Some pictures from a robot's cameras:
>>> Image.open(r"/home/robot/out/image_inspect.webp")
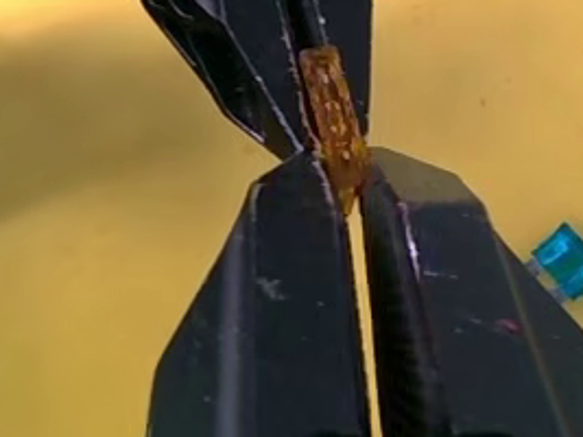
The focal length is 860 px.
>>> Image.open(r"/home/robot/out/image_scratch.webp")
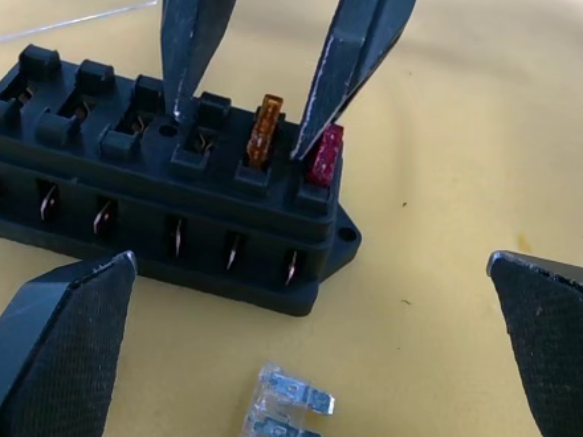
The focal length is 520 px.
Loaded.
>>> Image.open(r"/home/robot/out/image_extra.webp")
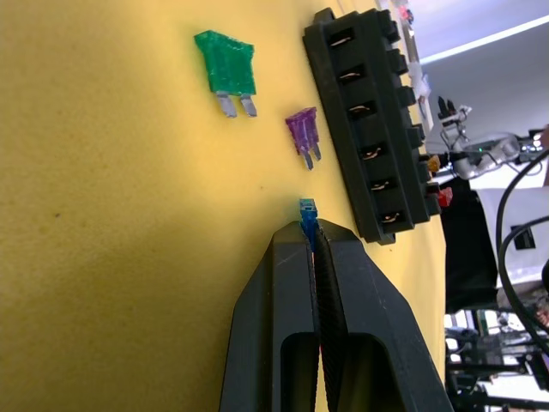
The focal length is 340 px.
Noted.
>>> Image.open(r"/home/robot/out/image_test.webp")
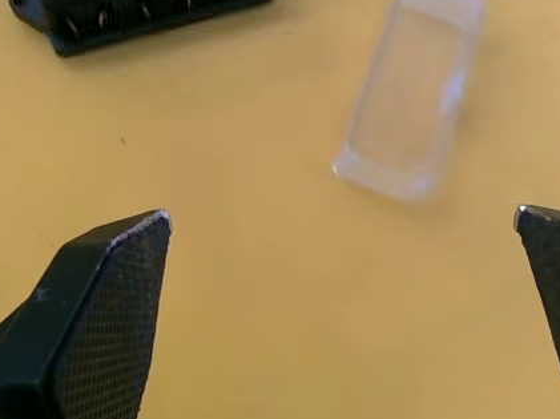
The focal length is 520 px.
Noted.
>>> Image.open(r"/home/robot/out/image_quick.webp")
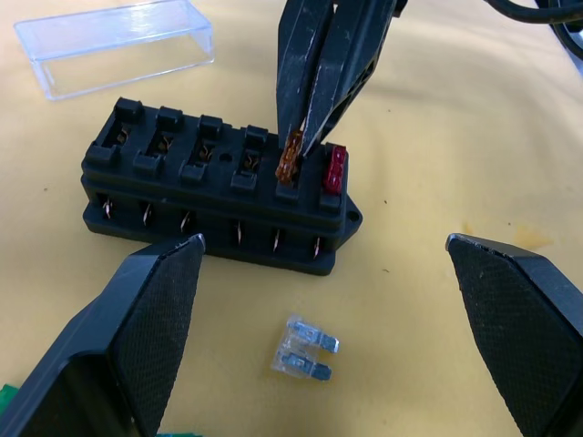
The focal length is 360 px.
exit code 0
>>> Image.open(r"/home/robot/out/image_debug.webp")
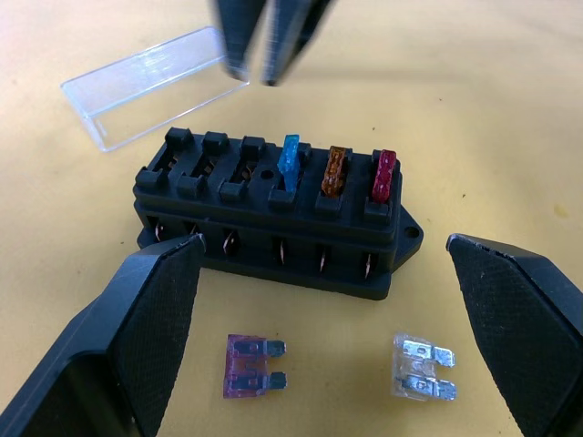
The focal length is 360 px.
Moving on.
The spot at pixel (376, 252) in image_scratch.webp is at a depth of 6.3 inches.
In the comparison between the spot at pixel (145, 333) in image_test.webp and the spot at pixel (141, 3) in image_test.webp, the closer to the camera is the spot at pixel (145, 333) in image_test.webp.
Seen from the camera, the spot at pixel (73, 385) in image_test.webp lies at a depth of 2.5 inches.
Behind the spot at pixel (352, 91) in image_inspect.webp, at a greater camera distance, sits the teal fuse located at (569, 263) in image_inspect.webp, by 4.7 inches.
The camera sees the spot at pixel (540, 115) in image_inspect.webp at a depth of 10.4 inches.
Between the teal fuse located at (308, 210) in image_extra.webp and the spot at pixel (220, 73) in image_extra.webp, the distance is 1.9 inches.
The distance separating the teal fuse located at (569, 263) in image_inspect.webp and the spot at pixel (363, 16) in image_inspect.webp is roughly 5.3 inches.
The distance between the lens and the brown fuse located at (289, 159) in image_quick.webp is 4.9 inches.
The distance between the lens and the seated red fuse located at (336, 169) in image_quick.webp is 5.2 inches.
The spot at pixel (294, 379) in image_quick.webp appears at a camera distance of 4.6 inches.
